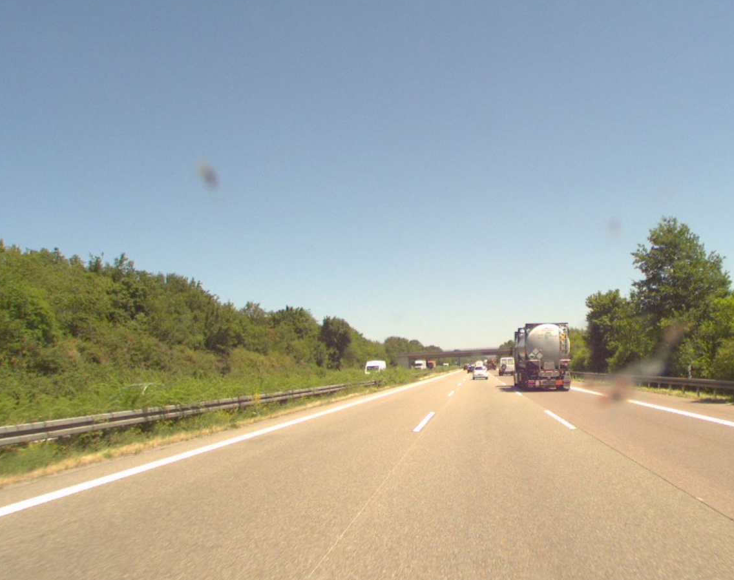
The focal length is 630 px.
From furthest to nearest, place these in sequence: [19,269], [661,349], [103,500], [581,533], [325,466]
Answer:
[19,269] → [661,349] → [325,466] → [103,500] → [581,533]

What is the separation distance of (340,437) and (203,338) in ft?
216

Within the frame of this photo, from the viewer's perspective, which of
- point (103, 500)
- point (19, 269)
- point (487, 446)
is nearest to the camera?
point (103, 500)

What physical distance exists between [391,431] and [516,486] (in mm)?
7454

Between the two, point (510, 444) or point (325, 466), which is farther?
point (510, 444)

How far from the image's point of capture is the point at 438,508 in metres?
6.42

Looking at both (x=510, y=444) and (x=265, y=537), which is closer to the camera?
(x=265, y=537)

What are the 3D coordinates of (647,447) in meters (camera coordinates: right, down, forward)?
(5.03, 2.75, 10.34)

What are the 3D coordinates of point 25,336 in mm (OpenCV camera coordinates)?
(-22670, 3452, 46718)

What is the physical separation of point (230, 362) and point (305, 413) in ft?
192

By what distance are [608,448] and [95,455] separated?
9.34 meters

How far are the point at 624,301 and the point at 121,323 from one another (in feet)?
156

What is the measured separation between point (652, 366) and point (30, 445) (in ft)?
137

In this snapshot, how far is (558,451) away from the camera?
33.6ft

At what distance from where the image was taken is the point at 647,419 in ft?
50.1

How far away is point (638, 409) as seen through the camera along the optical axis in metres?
18.4

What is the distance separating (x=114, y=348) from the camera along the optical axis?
192 ft

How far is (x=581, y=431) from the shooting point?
43.5 feet

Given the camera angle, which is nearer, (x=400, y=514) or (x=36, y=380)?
(x=400, y=514)

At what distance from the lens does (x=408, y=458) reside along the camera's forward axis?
10.0m

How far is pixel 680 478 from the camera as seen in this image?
7.46 metres

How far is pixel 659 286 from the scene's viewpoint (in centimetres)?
4034

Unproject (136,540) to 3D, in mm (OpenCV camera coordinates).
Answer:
(-2025, 2236, 5802)
